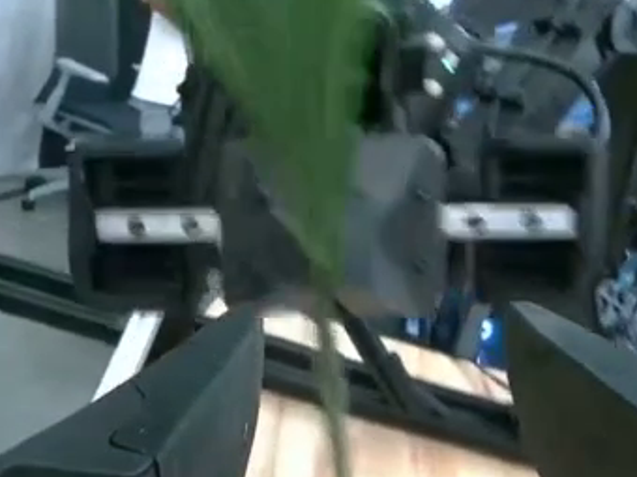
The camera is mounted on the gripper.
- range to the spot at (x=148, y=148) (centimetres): 22.0
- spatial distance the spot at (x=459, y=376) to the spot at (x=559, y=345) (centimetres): 61.7
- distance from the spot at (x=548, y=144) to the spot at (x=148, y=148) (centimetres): 14.1
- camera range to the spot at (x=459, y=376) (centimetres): 67.3
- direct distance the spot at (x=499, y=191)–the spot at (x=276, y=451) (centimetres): 33.7
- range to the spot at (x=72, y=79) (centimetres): 293.2
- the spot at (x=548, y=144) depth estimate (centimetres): 20.5
